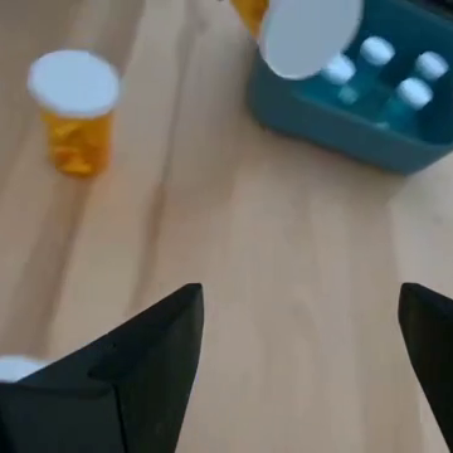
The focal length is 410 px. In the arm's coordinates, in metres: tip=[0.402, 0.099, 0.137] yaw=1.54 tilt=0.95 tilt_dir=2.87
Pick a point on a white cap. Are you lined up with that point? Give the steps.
White cap: pixel (73, 81)
Going straight down, the gripper lands at: (197, 390)
Offset right in the picture ≈ -0.093 m
Offset up in the picture ≈ 0.140 m
Picture right, in the arm's axes = (cos(yaw), sin(yaw)) = (cos(1.54), sin(1.54)) = (0.031, 1.000)
Picture up, in the arm's axes = (-sin(yaw), cos(yaw)) = (-1.000, 0.031)
Move = offset right · picture right + offset up · picture up = -0.093 · (0.031, 1.000) + 0.140 · (-1.000, 0.031) = (-0.143, -0.089) m
New position = tip + move = (0.402, 0.099) + (-0.143, -0.089) = (0.259, 0.010) m
Distance to move = √((-0.143)² + (-0.089)²) = 0.168 m
Lined up (within 0.02 m)? 0.168 ≥ 0.02, so no
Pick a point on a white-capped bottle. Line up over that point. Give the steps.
White-capped bottle: pixel (412, 96)
Going straight down, the gripper lands at: (197, 390)
Offset right in the picture ≈ 0.146 m
Offset up in the picture ≈ 0.227 m
Picture right, in the arm's axes = (cos(yaw), sin(yaw)) = (cos(1.54), sin(1.54)) = (0.031, 1.000)
Picture up, in the arm's axes = (-sin(yaw), cos(yaw)) = (-1.000, 0.031)
Move = offset right · picture right + offset up · picture up = 0.146 · (0.031, 1.000) + 0.227 · (-1.000, 0.031) = (-0.222, 0.153) m
New position = tip + move = (0.402, 0.099) + (-0.222, 0.153) = (0.180, 0.252) m
Distance to move = √((-0.222)² + 0.153²) = 0.270 m
Lined up before the move (within 0.02 m)? 0.270 ≥ 0.02, so no
